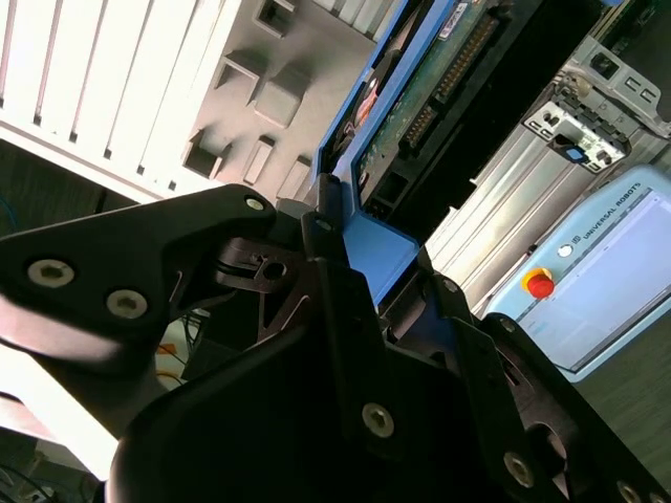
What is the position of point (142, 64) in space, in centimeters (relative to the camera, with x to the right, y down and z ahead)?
(-20.3, -19.5, 43.4)

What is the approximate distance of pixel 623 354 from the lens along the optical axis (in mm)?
1777

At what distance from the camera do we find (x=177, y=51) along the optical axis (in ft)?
1.399

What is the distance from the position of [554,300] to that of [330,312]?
53.7cm

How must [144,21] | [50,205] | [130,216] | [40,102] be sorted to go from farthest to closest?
1. [50,205]
2. [40,102]
3. [144,21]
4. [130,216]

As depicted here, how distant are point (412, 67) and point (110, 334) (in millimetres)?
124

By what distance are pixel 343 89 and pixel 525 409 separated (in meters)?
0.389

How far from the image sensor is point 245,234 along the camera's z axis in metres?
0.109

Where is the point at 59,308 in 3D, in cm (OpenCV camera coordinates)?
(-4.3, 0.9, 6.5)

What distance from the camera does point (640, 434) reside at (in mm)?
2034

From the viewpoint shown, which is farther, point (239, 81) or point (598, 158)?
point (239, 81)

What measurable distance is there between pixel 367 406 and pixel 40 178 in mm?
1676

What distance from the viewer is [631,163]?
17.91 inches

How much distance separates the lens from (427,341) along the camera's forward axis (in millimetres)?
115

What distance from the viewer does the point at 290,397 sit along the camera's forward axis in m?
0.071

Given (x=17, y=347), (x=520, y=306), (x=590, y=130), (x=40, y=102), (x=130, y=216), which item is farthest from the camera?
(x=520, y=306)

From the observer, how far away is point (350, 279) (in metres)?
0.096

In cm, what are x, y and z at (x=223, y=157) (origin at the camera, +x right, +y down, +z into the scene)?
(-12.4, -10.3, 46.5)

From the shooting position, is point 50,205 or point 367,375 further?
point 50,205

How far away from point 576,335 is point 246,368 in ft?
2.041

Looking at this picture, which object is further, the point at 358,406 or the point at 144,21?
the point at 144,21

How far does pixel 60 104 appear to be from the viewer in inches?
17.96

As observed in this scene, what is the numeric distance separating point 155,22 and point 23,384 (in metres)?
0.443
